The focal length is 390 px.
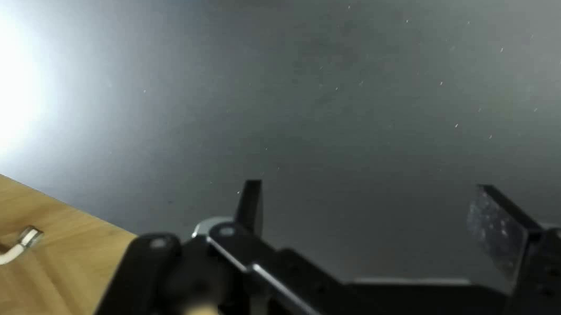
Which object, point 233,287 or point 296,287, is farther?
point 233,287

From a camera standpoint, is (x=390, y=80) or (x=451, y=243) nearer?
(x=390, y=80)

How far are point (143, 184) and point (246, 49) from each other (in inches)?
8.79

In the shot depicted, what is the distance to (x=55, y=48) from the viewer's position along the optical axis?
1.479ft

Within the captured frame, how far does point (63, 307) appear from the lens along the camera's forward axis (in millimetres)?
1607

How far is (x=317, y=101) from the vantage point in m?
0.459

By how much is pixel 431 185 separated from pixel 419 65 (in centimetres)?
15.6

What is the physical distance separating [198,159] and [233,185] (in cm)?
5.6

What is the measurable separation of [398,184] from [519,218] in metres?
0.377

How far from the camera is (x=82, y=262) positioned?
1.508 m

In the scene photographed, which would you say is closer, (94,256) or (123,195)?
(123,195)

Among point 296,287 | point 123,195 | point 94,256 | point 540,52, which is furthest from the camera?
point 94,256

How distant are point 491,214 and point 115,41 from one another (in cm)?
43.1

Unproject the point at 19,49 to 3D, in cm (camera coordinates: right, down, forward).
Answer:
(-29.8, -12.4, 45.4)

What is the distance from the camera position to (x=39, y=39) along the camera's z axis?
448 mm

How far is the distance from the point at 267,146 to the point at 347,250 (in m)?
0.188

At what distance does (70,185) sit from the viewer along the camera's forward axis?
51.7 cm

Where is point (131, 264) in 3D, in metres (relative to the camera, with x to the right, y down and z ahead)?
(-0.038, 0.027, 0.100)

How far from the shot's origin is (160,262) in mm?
101

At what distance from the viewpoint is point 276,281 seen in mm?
88

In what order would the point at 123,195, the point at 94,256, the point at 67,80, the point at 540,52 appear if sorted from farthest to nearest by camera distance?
the point at 94,256 > the point at 123,195 > the point at 67,80 > the point at 540,52

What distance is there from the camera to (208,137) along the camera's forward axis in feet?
1.586

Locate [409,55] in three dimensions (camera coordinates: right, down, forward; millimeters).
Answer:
(148, -116, 434)
